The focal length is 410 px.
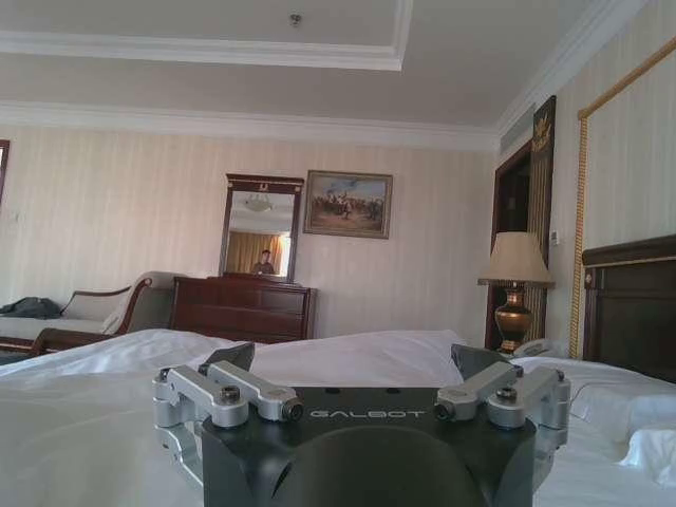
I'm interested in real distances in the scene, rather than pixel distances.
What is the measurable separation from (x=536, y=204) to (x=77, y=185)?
4033 millimetres

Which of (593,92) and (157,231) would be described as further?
(157,231)

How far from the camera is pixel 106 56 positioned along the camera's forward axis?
3.051m

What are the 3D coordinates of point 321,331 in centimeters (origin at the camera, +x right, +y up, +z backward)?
(-11.2, -66.8, -371.9)

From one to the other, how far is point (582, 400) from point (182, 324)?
114.50 inches

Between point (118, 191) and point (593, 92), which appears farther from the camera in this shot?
point (118, 191)

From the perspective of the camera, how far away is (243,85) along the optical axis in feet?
10.906

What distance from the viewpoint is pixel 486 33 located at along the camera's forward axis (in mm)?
2450

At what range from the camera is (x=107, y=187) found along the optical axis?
3.956 meters

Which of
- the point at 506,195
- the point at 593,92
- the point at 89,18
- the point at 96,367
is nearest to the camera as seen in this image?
the point at 96,367

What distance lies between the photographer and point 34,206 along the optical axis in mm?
3971

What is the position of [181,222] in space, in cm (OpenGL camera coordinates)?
(-144.1, 32.4, -389.0)

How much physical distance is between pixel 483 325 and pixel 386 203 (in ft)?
4.554

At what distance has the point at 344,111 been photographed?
12.033ft

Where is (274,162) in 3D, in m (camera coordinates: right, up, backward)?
(-0.565, 0.890, -3.893)

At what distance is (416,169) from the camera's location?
12.476ft

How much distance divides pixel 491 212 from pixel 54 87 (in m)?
4.058

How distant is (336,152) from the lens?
152.14 inches

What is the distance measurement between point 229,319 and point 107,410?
289.8 cm

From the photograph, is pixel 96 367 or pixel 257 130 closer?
pixel 96 367

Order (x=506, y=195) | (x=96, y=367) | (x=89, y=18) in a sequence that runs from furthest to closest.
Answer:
(x=506, y=195)
(x=89, y=18)
(x=96, y=367)

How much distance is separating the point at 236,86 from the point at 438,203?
6.600 ft

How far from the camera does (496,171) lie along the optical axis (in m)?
3.640
